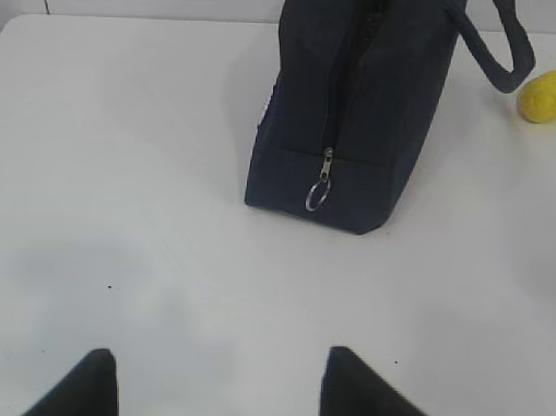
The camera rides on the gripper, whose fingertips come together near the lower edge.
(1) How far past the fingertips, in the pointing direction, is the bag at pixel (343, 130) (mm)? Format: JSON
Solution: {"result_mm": 244}
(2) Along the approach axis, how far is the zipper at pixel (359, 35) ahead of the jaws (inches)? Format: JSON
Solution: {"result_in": 9.3}
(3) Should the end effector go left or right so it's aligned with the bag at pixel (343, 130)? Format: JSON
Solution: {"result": "right"}
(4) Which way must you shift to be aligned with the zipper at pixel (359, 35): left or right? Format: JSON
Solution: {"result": "right"}
